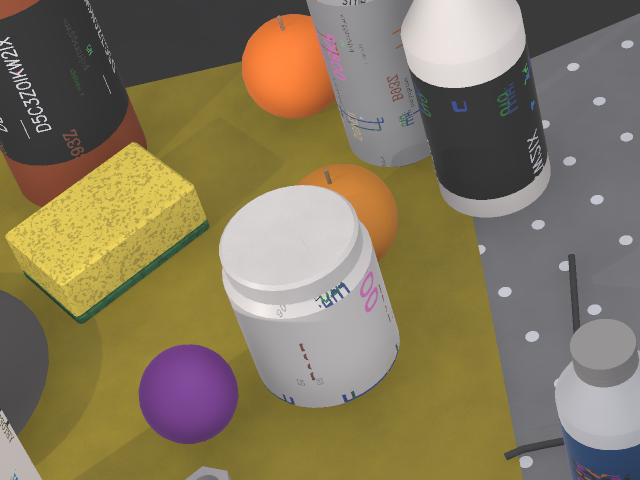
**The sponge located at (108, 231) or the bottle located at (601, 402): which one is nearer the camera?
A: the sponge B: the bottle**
B

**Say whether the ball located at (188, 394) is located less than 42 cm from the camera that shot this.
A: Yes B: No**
B

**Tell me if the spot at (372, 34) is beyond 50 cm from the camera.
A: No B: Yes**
B

